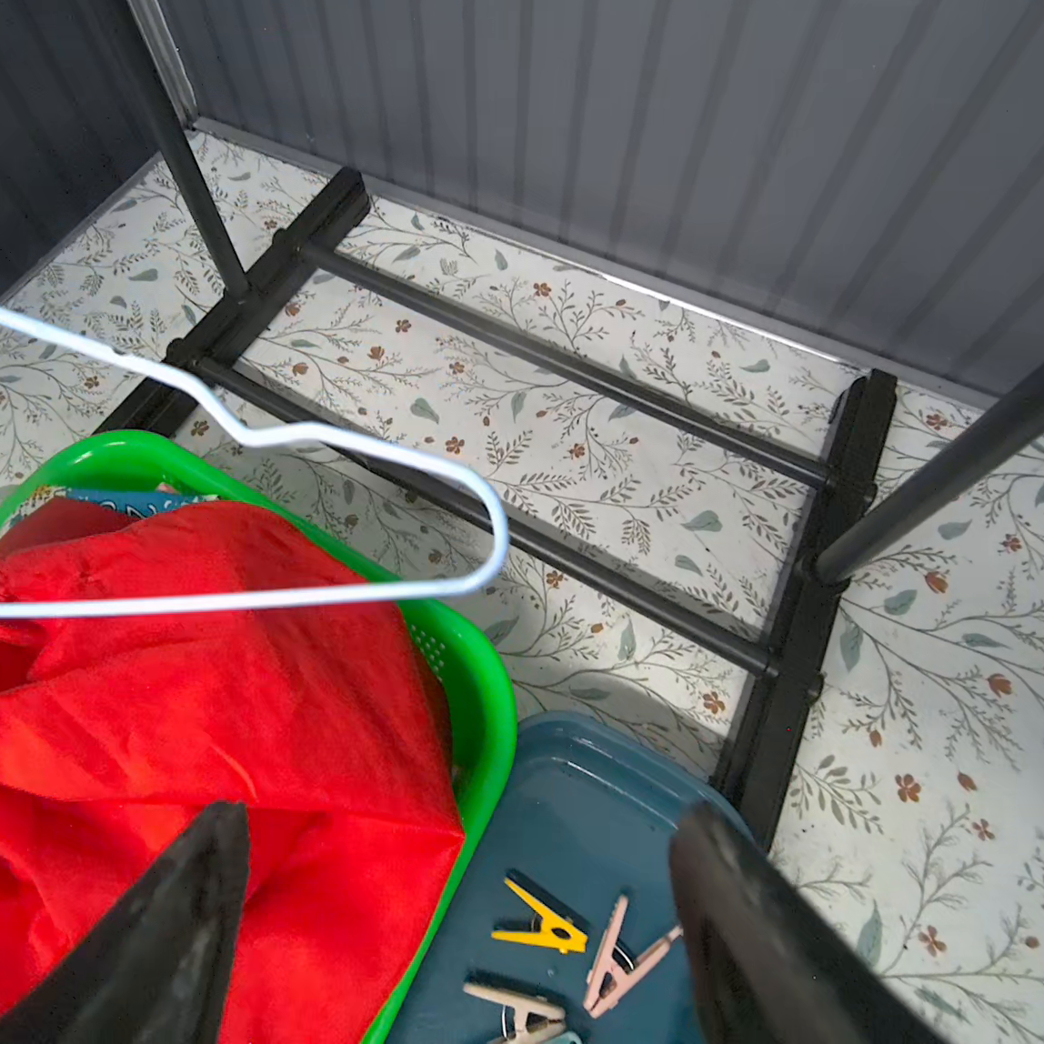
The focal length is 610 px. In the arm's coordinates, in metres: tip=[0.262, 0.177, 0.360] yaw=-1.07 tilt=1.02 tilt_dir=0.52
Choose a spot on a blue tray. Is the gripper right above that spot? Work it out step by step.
Blue tray: at (594, 803)
Going straight down, the gripper lands at: (487, 882)
Gap right in the image ≈ 0.071 m
Gap up in the image ≈ 0.043 m
Image right, in the arm's axes = (cos(yaw), sin(yaw)) = (cos(-1.07), sin(-1.07)) = (0.480, -0.877)
Image up, in the arm's axes = (-sin(yaw), cos(yaw)) = (0.877, 0.480)
Move = gap right × image right + gap up × image up = 0.071 × (0.480, -0.877) + 0.043 × (0.877, 0.480) = (0.072, -0.042) m
Goal = tip + move = (0.262, 0.177) + (0.072, -0.042) = (0.334, 0.135) m
Length of the move = √(0.072² + (-0.042)²) = 0.083 m
Lined up (within 0.02 m)? 0.083 ≥ 0.02, so no
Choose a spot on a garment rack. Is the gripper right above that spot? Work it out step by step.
Garment rack: at (751, 780)
Going straight down, the gripper lands at: (487, 882)
Gap right in the image ≈ 0.163 m
Gap up in the image ≈ 0.052 m
Image right, in the arm's axes = (cos(yaw), sin(yaw)) = (cos(-1.07), sin(-1.07)) = (0.480, -0.877)
Image up, in the arm's axes = (-sin(yaw), cos(yaw)) = (0.877, 0.480)
Move = gap right × image right + gap up × image up = 0.163 × (0.480, -0.877) + 0.052 × (0.877, 0.480) = (0.124, -0.118) m
Goal = tip + move = (0.262, 0.177) + (0.124, -0.118) = (0.386, 0.059) m
Length of the move = √(0.124² + (-0.118)²) = 0.171 m
Lined up (within 0.02 m)? 0.171 ≥ 0.02, so no
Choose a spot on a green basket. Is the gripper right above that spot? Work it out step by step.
Green basket: at (126, 458)
Going straight down, the gripper lands at: (487, 882)
Gap right in the image ≈ -0.259 m
Gap up in the image ≈ 0.241 m
Image right, in the arm's axes = (cos(yaw), sin(yaw)) = (cos(-1.07), sin(-1.07)) = (0.480, -0.877)
Image up, in the arm's axes = (-sin(yaw), cos(yaw)) = (0.877, 0.480)
Move = gap right × image right + gap up × image up = -0.259 × (0.480, -0.877) + 0.241 × (0.877, 0.480) = (0.087, 0.343) m
Goal = tip + move = (0.262, 0.177) + (0.087, 0.343) = (0.349, 0.520) m
Length of the move = √(0.087² + 0.343²) = 0.354 m
Lined up (within 0.02 m)? 0.354 ≥ 0.02, so no
